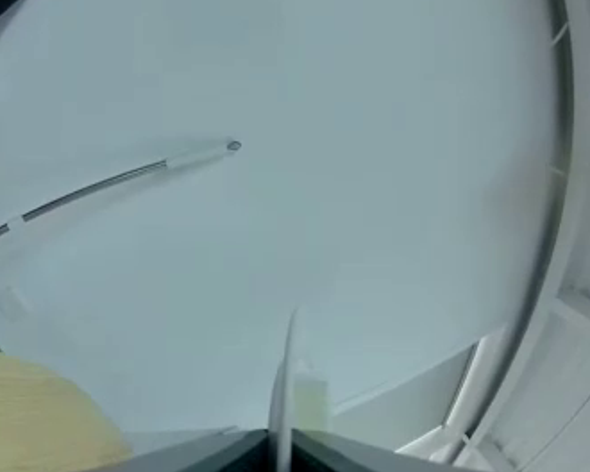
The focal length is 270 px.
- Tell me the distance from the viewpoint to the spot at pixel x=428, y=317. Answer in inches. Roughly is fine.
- 43 in
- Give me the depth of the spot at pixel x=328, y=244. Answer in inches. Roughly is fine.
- 32 in
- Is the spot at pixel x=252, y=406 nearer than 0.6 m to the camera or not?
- no
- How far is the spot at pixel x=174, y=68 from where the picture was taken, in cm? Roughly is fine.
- 56 cm
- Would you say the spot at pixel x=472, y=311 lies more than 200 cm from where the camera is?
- no
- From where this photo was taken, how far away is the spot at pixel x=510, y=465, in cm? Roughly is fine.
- 157 cm
